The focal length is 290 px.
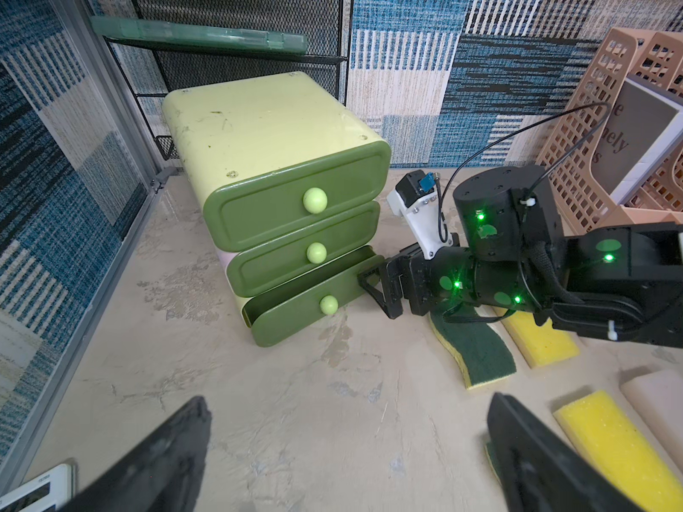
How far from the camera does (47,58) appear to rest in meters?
0.407

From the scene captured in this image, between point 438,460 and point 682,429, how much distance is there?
0.290 metres

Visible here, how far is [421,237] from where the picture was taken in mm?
325

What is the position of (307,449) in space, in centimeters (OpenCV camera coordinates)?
(-3.6, 19.7, 31.9)

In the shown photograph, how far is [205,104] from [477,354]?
0.440 meters

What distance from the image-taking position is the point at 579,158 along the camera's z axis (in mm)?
541

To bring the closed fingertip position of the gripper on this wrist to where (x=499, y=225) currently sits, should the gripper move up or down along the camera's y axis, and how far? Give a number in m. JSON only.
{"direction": "up", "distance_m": 0.072}

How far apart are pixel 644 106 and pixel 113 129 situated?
0.908 meters

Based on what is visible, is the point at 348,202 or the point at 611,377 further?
the point at 611,377

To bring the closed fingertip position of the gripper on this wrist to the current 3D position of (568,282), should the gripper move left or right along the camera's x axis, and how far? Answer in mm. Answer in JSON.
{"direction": "right", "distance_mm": 184}

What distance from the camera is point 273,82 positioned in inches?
15.61

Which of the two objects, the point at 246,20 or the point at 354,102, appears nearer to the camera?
the point at 246,20

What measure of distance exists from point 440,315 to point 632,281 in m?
0.224

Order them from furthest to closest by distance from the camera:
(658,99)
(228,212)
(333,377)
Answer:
(658,99) → (333,377) → (228,212)

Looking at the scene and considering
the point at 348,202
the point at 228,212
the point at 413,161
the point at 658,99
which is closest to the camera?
the point at 228,212

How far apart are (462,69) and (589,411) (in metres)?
0.571

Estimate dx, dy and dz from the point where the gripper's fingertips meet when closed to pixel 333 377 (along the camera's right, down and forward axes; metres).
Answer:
(-0.014, 0.095, 0.270)

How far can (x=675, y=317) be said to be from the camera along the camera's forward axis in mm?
178

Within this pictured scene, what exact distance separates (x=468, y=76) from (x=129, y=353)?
2.380 feet

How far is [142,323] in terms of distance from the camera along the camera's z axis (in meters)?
0.412

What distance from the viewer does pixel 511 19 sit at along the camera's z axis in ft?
1.639

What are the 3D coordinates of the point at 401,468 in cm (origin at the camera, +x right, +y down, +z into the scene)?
(6.5, 21.2, 30.8)

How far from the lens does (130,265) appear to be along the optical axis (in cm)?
47.7

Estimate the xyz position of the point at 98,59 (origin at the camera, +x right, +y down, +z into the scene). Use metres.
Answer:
(-0.400, -0.305, 0.484)

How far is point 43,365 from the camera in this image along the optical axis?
39.5 cm

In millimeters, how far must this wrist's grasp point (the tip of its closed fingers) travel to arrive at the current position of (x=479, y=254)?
208

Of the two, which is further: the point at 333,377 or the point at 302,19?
the point at 302,19
